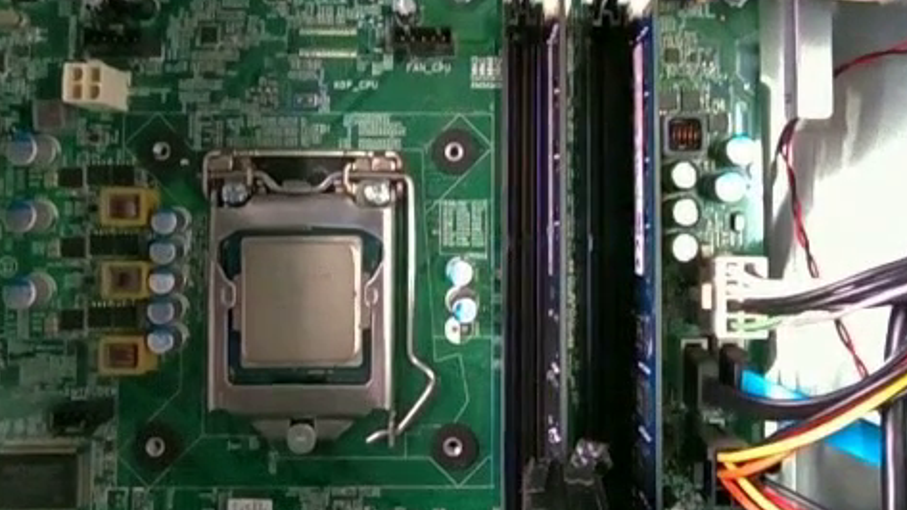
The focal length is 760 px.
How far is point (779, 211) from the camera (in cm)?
21.0
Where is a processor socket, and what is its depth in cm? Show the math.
Location: (296, 303)
Edges: (300, 236), (300, 369)
Size in pixels = 369 − 236 = 133 px
True size ≈ 3.3 cm
Distance from the camera = focal length × true size ÷ size in pixels = 760 × 3.3 ÷ 133 = 18.9 cm
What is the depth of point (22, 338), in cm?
19.2
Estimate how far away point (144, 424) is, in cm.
19.2
